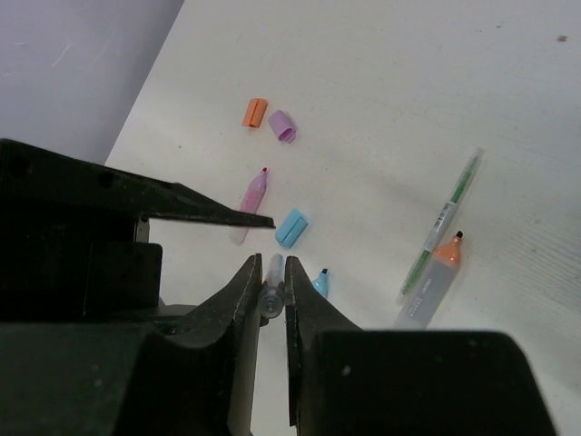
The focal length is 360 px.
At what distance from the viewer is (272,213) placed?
1.475 ft

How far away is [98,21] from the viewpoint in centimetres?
70.2

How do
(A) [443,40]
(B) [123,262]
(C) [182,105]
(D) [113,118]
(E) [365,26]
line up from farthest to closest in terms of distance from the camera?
(D) [113,118] → (C) [182,105] → (E) [365,26] → (A) [443,40] → (B) [123,262]

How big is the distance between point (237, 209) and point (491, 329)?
33.0 cm

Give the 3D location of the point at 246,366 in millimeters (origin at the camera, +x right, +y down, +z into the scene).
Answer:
(-12, 38, 93)

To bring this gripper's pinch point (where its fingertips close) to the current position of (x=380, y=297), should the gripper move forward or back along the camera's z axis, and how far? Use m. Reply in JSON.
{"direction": "forward", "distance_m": 0.191}

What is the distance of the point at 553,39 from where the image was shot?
300mm

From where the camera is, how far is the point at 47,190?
0.472ft

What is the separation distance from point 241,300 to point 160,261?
0.452 feet

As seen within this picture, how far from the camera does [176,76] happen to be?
2.243 ft

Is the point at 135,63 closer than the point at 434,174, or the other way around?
the point at 434,174

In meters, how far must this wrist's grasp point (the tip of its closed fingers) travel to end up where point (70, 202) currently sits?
0.091

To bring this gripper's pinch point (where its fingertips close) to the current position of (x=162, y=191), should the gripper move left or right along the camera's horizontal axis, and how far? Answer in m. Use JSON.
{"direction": "left", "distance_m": 0.055}

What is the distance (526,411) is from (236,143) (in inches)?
20.61

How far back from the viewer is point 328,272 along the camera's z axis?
0.382m

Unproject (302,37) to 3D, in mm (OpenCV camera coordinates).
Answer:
(16, -257, 491)

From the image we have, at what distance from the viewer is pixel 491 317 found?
28.2 cm

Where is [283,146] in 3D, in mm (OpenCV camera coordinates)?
(-9, -100, 464)

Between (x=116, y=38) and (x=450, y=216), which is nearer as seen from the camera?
(x=450, y=216)

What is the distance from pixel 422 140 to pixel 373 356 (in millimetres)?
355

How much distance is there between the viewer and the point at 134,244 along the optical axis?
0.198 meters

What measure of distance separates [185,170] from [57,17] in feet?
1.328

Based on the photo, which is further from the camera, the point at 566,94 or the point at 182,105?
the point at 182,105

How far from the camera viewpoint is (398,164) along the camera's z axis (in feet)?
1.181

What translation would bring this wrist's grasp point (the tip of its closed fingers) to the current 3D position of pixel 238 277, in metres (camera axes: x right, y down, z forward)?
(-0.011, 0.001, -0.035)

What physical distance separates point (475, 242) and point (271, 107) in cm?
32.2

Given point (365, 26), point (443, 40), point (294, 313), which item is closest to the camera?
point (294, 313)
